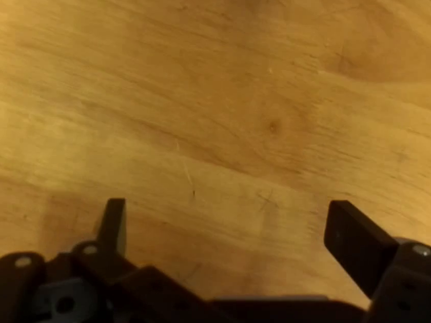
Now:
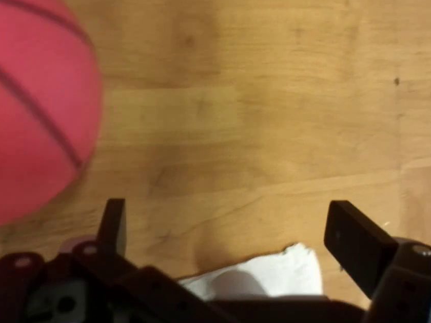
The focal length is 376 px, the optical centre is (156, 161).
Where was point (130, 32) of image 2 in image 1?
[210, 94]
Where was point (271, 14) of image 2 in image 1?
[374, 127]
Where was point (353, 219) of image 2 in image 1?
on the gripper
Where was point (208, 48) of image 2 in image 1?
[293, 140]
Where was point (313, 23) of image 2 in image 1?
[420, 153]
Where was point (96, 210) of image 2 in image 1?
hidden
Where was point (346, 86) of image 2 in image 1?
out of view
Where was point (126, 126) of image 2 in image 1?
[170, 198]
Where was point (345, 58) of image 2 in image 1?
out of view
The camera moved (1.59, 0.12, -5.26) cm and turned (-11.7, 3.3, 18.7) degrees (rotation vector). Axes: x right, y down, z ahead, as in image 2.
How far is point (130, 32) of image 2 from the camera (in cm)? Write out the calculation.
Same point in image 1: (210, 94)
Lens distortion: small
With the camera's turn undone = (210, 94) rotated by (11.7, -3.3, -18.7) degrees = (152, 1)
Shift in y = 1 − 32 = -31 px
Pixels from centre = 1 − 161 = -160 px
Depth = (focal length × move down − pixels from centre × move ahead) ÷ shift = (376 × 0.12 − (-160) × (-5.26)) ÷ (-31) = (45.12 − 841.6) ÷ (-31) = -796.48 ÷ (-31) = 25.7 cm
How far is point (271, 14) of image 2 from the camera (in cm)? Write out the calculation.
Same point in image 1: (374, 127)
Lens distortion: small
With the camera's turn undone = (374, 127) rotated by (11.7, -3.3, -18.7) degrees = (323, -17)
Shift in x = 323 − 271 = 52 px
Pixels from centre = 323 − 156 = 167 px
Depth = (focal length × move right − pixels from centre × move ahead) ÷ shift = (376 × 1.59 − 167 × (-5.26)) ÷ 52 = (597.84 − (-878.42)) ÷ 52 = 1476.26 ÷ 52 = 28.4 cm
